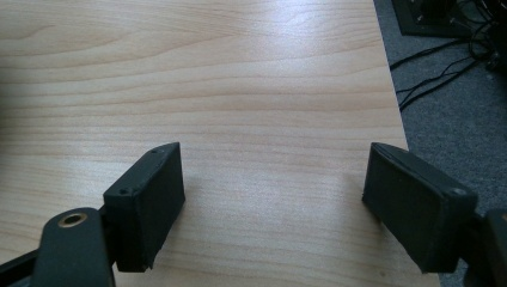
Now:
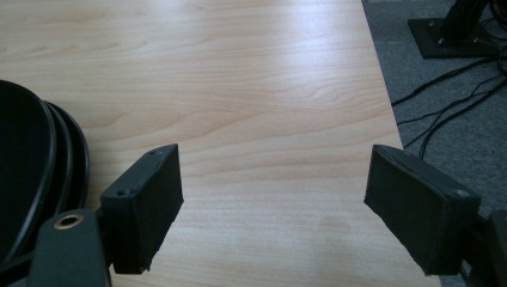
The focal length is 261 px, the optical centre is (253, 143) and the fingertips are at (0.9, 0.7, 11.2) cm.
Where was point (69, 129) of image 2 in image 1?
out of view
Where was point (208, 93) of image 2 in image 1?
[162, 10]
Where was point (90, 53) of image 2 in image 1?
out of view
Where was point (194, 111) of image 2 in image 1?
[142, 29]
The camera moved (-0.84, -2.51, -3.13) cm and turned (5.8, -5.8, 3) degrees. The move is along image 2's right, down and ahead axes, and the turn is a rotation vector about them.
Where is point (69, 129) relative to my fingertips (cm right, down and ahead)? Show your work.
In image 1: out of view, so can't triangulate
Depth by eye ≈ 15.9 cm
Right of the camera = (x - centre x) × depth / focal length = (69 - 253) × 15.9 / 261 = -11.2 cm
Down from the camera = (y - centre y) × depth / focal length = (129 - 143) × 15.9 / 261 = -0.9 cm
Offset = (right, down, depth) - fingertips = (-11.2, -0.9, 15.9) - (0.9, 0.7, 11.2) = (-12.1, -1.6, 4.7) cm
Between the fingers? no
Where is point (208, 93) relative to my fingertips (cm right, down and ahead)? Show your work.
In image 1: (162, 10)
Lens distortion: small
Corrected for the turn = (162, 10) rotated by (-5.8, 5.8, -3) degrees = (188, 49)
Shift in y = 49 - 93 = -44 px
Pixels from centre = 49 - 143 = -94 px
Depth = (focal length × move down - pixels from centre × move ahead) / shift = (261 × (-2.51) - (-94) × (-3.13)) / (-44) = (-655.11 - 294.22) / (-44) = -949.33 / (-44) = 21.6 cm
Right of the camera = (x - centre x) × depth / focal length = (208 - 253) × 21.6 / 261 = -3.7 cm
Down from the camera = (y - centre y) × depth / focal length = (93 - 143) × 21.6 / 261 = -4.1 cm
Offset = (right, down, depth) - fingertips = (-3.7, -4.1, 21.6) - (0.9, 0.7, 11.2) = (-4.6, -4.8, 10.4) cm
Between the fingers? no
